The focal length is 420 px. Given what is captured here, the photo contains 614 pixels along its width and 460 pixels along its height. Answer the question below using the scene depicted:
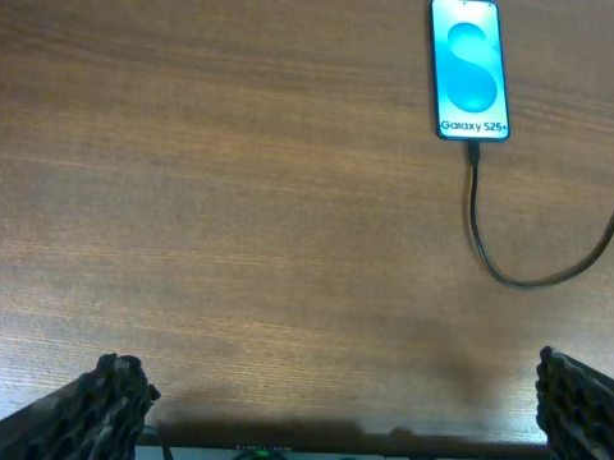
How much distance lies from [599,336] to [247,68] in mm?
433

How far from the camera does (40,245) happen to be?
37.0cm

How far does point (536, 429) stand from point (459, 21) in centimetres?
41.3

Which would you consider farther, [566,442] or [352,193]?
[352,193]

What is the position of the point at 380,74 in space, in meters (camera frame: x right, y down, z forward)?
(0.075, -0.157, 0.415)

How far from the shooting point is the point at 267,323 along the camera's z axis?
1.205 ft

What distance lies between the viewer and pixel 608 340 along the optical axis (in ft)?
1.24

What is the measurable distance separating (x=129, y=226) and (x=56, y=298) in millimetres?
81

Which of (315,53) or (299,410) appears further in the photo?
(315,53)

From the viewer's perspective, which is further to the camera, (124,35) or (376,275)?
(124,35)

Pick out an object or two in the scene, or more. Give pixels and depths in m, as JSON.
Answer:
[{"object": "phone", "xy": [470, 70], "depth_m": 0.412}]

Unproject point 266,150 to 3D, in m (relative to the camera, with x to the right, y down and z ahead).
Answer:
(-0.037, -0.075, 0.395)

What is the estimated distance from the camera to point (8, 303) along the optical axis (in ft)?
1.19

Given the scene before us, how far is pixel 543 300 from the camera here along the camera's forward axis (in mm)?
382

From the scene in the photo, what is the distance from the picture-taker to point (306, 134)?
15.73 inches

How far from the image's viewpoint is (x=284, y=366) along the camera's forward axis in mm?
361

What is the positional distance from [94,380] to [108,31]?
41.7cm

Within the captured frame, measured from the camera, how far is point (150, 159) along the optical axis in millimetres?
388
